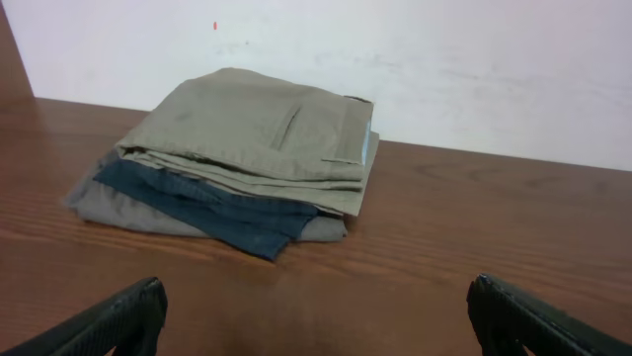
Seen from the camera, which is farther off, the point at (140, 234) or the point at (327, 138)?
=> The point at (327, 138)
quick q: the point at (582, 225) farther from cam than the point at (88, 182)? Yes or no?
=> Yes
What's the as-the-crow-flies distance from the point at (582, 225) to the point at (88, 182)?
=> 25.5 in
